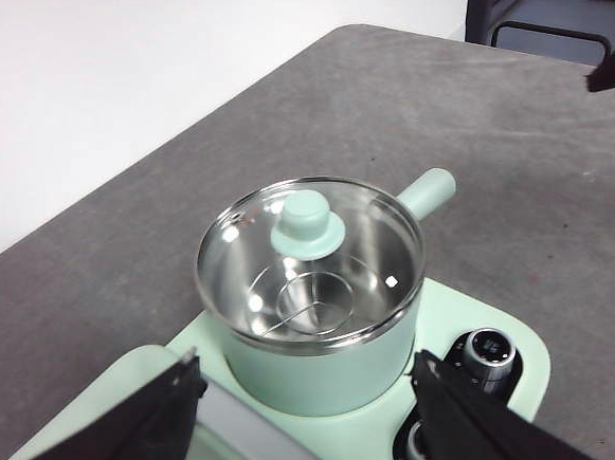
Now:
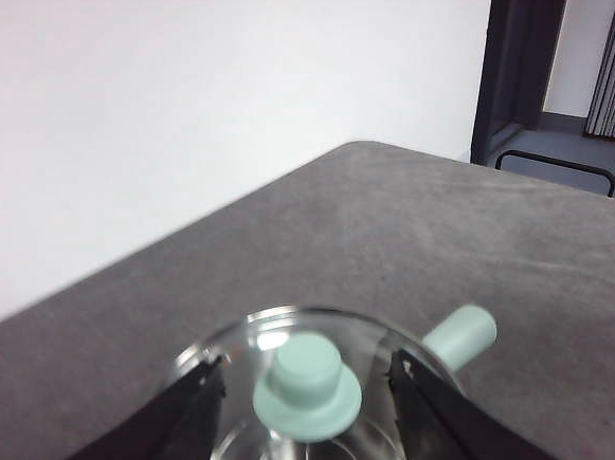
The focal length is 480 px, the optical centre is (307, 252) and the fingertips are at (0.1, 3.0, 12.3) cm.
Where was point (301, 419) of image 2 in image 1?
[303, 247]
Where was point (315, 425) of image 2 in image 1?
[313, 249]
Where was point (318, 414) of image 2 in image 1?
[314, 242]
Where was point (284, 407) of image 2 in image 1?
[291, 241]
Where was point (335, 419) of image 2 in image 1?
[327, 244]
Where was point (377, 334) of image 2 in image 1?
[358, 194]
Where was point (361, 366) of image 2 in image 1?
[346, 216]
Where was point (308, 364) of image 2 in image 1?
[305, 207]
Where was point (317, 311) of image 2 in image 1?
[312, 180]
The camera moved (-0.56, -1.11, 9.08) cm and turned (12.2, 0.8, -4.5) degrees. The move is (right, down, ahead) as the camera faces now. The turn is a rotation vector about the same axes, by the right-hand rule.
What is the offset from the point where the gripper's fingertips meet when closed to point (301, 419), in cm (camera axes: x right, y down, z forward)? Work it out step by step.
Match in image 1: (303, 247)
Lens distortion: small
Corrected for the turn = (303, 247) rotated by (-12.2, -0.8, 4.5) degrees = (292, 350)
Shift in y = 350 - 419 = -69 px
Pixels from centre = 350 - 252 = 98 px
Depth = (focal length * move down - pixels from centre * move ahead) / shift = (480 * (-1.11) - 98 * 9.08) / (-69) = (-532.8 - 889.84) / (-69) = -1422.64 / (-69) = 20.6 cm
Right of the camera = (x - centre x) * depth / focal length = (301 - 307) * 20.6 / 480 = -0.3 cm
Down from the camera = (y - centre y) * depth / focal length = (419 - 252) * 20.6 / 480 = 7.2 cm
Offset = (right, down, depth) - fingertips = (-0.3, 7.2, 20.6) - (0.1, 3.0, 12.3) = (-0.4, 4.2, 8.3) cm
Would closing now pinch that exact spot? no
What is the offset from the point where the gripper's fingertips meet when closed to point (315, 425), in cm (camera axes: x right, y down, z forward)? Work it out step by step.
Match in image 1: (313, 249)
Lens distortion: small
Corrected for the turn = (313, 249) rotated by (-12.2, -0.8, 4.5) degrees = (302, 353)
Shift in y = 353 - 425 = -72 px
Pixels from centre = 353 - 252 = 101 px
Depth = (focal length * move down - pixels from centre * move ahead) / shift = (480 * (-1.11) - 101 * 9.08) / (-72) = (-532.8 - 917.08) / (-72) = -1449.88 / (-72) = 20.1 cm
Right of the camera = (x - centre x) * depth / focal length = (315 - 307) * 20.1 / 480 = 0.3 cm
Down from the camera = (y - centre y) * depth / focal length = (425 - 252) * 20.1 / 480 = 7.2 cm
Offset = (right, down, depth) - fingertips = (0.3, 7.2, 20.1) - (0.1, 3.0, 12.3) = (0.2, 4.2, 7.8) cm
Would closing now pinch that exact spot? no
